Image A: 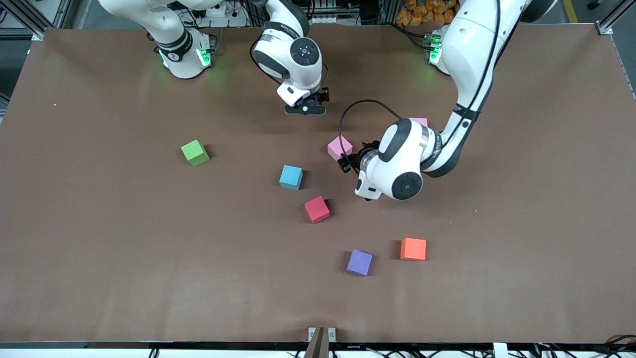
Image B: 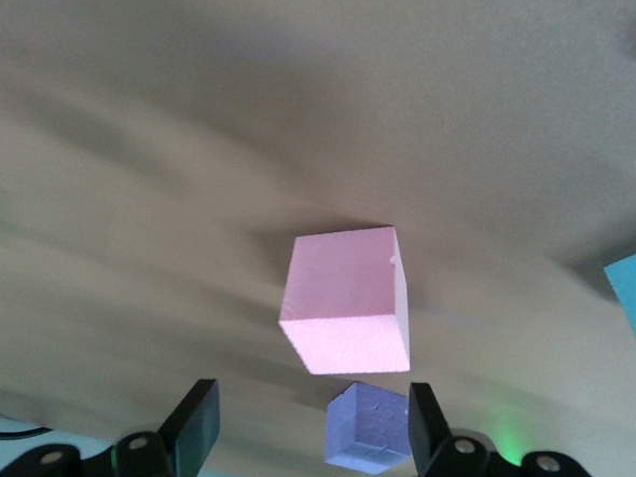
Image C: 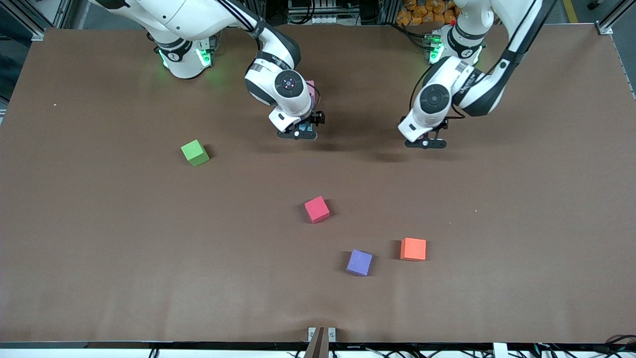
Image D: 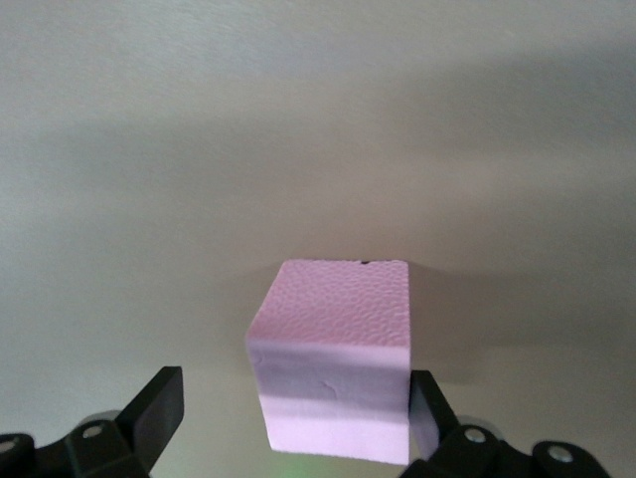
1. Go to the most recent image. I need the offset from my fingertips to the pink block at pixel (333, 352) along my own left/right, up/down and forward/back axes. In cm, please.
right 1.5; up 2.7; back 2.8
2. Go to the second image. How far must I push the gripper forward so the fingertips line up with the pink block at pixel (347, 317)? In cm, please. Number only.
4.3
